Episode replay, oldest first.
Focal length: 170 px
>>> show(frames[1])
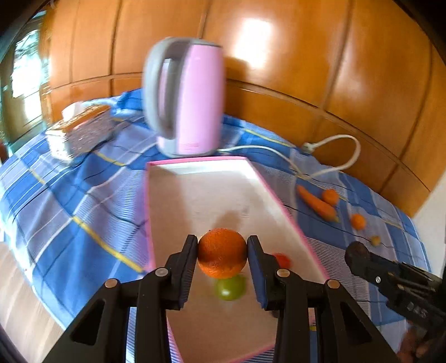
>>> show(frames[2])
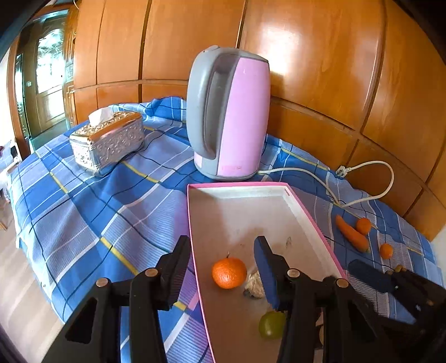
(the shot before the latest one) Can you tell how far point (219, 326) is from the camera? 13.7 cm.
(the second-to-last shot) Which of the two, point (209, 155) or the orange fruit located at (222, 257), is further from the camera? Point (209, 155).
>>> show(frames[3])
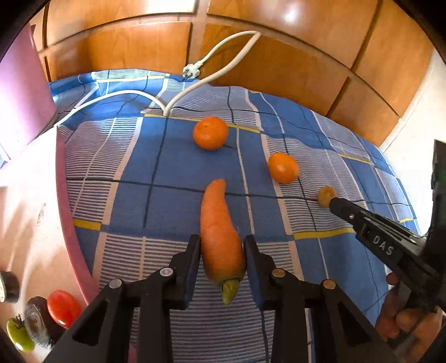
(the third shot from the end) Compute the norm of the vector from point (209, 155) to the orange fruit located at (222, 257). 28.6 cm.
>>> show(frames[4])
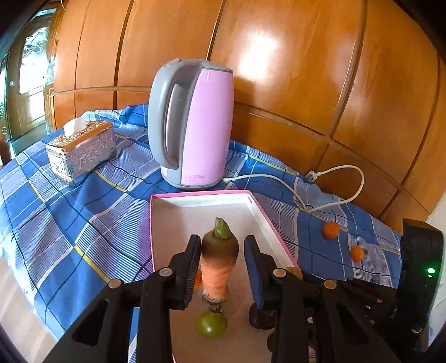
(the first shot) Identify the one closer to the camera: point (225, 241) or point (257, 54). Point (225, 241).
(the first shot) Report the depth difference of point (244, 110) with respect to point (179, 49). 26.8 cm.
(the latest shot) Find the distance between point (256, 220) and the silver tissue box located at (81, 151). 39.1 cm.
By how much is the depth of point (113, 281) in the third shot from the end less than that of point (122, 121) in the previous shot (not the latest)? 3.3 cm.
